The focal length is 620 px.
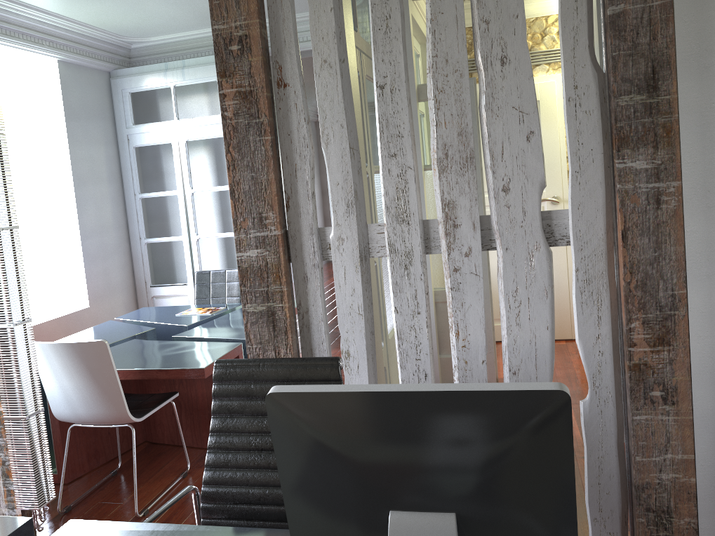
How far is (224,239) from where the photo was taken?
6.12m

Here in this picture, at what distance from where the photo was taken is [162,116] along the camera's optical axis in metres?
6.07

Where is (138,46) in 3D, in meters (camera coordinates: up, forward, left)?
(2.06, 5.69, 2.04)

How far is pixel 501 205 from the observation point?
2020 millimetres

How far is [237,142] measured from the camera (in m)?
2.15

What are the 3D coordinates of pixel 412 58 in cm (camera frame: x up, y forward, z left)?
(143, 417, -37)

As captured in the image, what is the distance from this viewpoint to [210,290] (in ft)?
17.0

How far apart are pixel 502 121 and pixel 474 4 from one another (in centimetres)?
38

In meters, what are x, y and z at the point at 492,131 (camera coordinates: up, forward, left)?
(0.44, 1.99, -0.44)

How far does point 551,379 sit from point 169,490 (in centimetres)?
225

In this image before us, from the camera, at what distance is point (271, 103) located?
84.3 inches

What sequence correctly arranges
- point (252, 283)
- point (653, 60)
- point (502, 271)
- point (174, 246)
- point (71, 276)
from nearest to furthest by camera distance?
1. point (653, 60)
2. point (502, 271)
3. point (252, 283)
4. point (71, 276)
5. point (174, 246)

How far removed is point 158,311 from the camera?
5.00m

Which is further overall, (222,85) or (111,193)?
(111,193)

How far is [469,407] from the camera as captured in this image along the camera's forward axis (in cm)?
96

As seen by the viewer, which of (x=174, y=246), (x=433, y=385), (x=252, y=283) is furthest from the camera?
(x=174, y=246)

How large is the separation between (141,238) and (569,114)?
4848mm

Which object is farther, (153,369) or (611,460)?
(153,369)

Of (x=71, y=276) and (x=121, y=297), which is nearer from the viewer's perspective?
(x=71, y=276)

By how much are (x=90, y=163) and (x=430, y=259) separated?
10.5 ft

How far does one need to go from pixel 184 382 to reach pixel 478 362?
2312 millimetres

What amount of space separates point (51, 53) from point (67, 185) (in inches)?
42.4

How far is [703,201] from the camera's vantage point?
1841 millimetres
